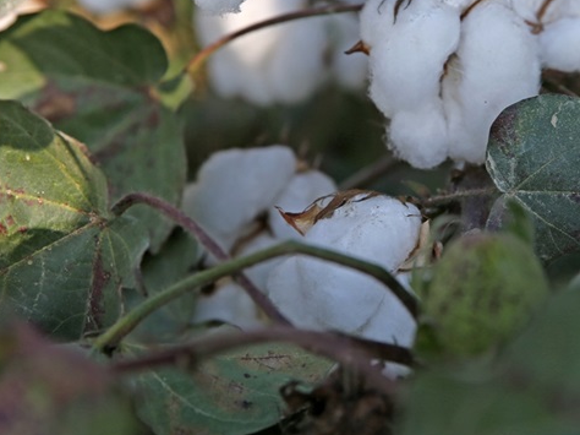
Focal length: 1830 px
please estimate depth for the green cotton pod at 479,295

0.488m

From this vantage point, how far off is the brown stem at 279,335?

0.494m

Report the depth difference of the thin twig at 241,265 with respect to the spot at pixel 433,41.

-0.108m

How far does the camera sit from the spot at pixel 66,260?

0.630m

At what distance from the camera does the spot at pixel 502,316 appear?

0.489m

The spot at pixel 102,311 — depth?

0.625m

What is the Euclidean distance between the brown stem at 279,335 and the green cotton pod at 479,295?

0.055m

